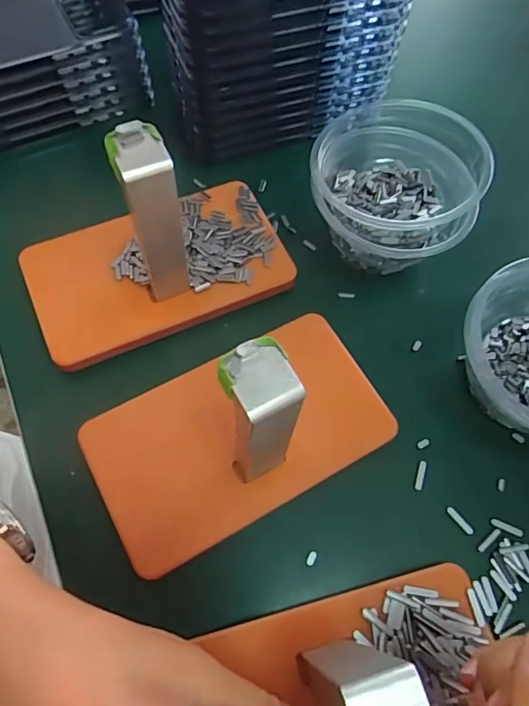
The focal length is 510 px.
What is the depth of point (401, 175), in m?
0.32
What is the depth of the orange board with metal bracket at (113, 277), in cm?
30.5
